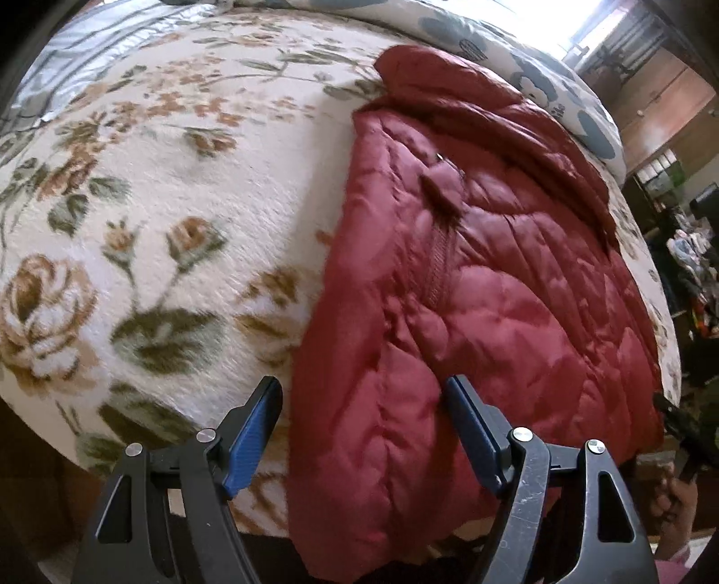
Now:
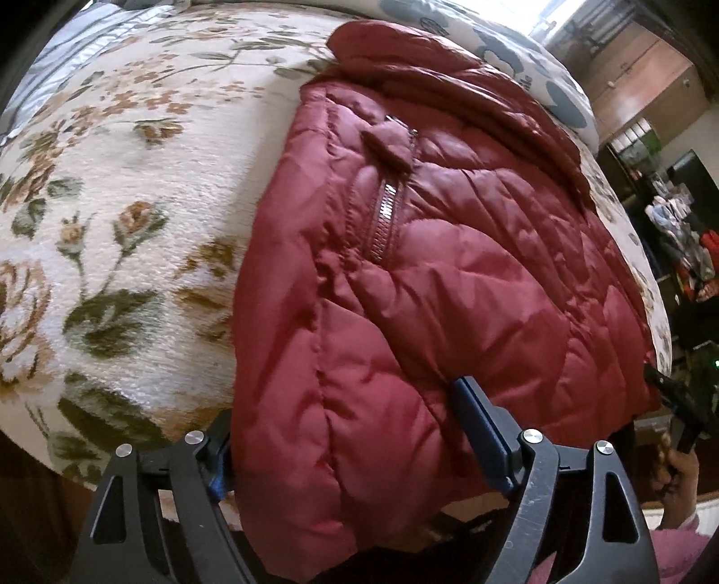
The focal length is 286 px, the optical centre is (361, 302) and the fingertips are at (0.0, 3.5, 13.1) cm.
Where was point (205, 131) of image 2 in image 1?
[258, 149]
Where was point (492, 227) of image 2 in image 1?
[528, 274]
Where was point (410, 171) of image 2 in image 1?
[459, 216]
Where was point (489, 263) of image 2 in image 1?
[524, 310]
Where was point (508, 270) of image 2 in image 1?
[539, 318]
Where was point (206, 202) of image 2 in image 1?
[266, 228]
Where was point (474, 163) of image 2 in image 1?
[515, 208]
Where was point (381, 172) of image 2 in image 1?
[434, 216]
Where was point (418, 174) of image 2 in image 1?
[466, 219]
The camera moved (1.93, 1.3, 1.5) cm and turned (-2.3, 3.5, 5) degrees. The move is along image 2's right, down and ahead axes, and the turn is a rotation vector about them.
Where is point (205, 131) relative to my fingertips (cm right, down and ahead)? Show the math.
Same point in image 1: (258, 149)
Lens distortion: too large to triangulate
Depth ~ 17.7 cm
Right of the camera ~ -12.9 cm
Down from the camera ~ -14.1 cm
From the fingertips = (right, down, depth) - fingertips = (-12.9, -14.1, 17.7) - (0.0, 3.5, 13.1) = (-12.9, -17.6, 4.6) cm
Between the fingers? no
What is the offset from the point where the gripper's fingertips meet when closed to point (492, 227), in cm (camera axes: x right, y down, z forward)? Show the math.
Same point in image 1: (528, 274)
Lens distortion: too large to triangulate
Depth ~ 16.3 cm
Right of the camera ~ 8.3 cm
Down from the camera ~ -4.8 cm
From the fingertips = (right, down, depth) - fingertips = (8.3, -4.8, 16.3) - (0.0, 3.5, 13.1) = (8.3, -8.3, 3.2) cm
Between the fingers? no
